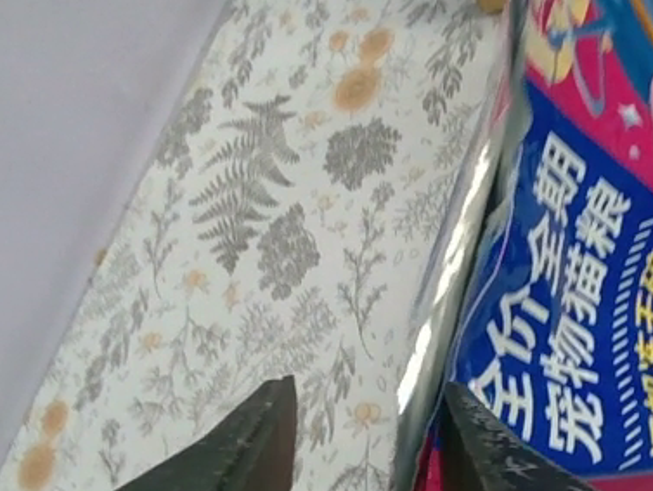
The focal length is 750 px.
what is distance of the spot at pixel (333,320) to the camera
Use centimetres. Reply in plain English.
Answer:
50.5cm or so.
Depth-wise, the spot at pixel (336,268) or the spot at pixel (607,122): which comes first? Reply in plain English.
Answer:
It's the spot at pixel (607,122).
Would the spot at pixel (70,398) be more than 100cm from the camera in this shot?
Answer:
Nope
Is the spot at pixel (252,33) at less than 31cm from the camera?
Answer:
Nope
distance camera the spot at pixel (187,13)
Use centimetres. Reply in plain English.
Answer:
71.3cm or so.
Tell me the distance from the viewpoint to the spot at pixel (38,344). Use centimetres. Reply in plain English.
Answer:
Roughly 64.0cm.
